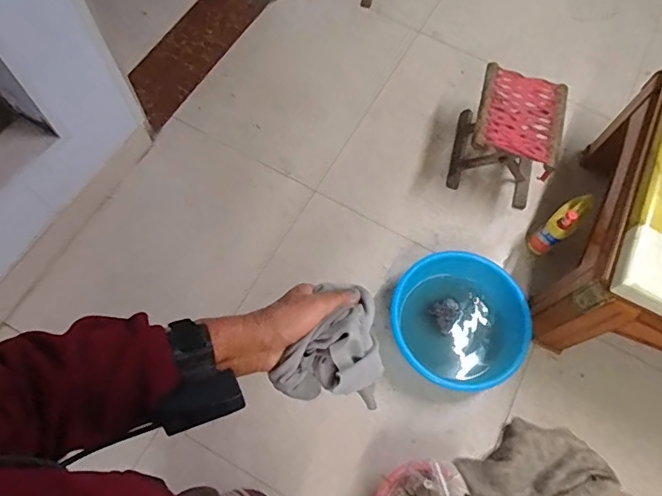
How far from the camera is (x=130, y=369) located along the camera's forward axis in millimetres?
428

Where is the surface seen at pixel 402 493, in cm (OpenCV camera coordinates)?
(16.4, 56.0, 113.8)

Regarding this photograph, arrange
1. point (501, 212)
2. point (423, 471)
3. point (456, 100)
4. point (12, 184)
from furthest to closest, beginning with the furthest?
point (456, 100) > point (501, 212) > point (12, 184) > point (423, 471)

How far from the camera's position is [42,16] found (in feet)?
3.941

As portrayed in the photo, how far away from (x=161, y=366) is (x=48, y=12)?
1.144 meters

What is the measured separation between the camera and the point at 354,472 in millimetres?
1318

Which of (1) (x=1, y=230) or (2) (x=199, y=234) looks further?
(2) (x=199, y=234)

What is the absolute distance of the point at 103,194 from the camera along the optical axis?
1.629 metres

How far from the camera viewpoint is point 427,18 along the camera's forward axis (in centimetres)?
216.6

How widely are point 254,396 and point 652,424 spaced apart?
1141 mm

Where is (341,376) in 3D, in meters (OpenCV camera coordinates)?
(0.010, 0.119, 0.464)

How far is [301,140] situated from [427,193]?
1.591 ft

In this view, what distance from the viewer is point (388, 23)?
6.750 feet

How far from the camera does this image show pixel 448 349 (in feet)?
4.887

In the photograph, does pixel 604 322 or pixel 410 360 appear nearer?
pixel 604 322

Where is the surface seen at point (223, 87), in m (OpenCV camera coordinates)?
(-0.398, -0.594, 1.861)

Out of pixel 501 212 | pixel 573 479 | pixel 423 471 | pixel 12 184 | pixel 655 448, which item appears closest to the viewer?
pixel 573 479

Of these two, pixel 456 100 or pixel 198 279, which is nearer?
pixel 198 279

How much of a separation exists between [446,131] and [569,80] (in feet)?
2.383

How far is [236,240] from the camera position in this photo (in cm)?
164.4

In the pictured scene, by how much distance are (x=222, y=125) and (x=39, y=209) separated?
0.670 metres

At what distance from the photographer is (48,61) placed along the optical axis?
1.276 metres

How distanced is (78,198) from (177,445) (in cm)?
81.7
